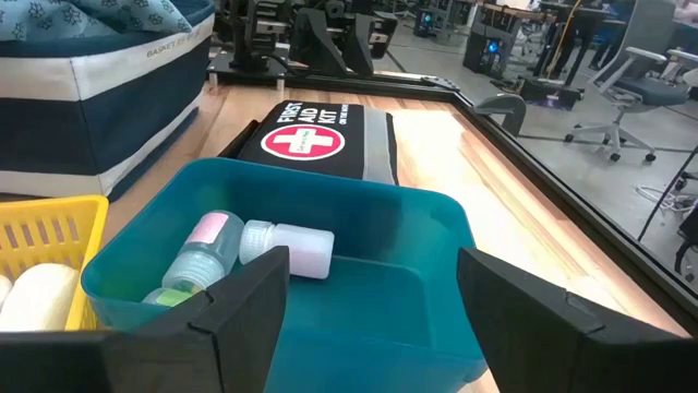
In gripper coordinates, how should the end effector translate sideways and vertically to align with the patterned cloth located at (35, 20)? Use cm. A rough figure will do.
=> Left 19 cm, up 8 cm.
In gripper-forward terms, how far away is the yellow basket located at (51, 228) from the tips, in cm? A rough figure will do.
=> Approximately 9 cm.
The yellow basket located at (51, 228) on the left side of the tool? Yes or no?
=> Yes.
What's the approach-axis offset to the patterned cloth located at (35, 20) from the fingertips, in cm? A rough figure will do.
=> Approximately 13 cm.
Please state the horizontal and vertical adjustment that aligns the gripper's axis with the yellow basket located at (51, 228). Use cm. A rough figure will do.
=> Left 18 cm, down 3 cm.
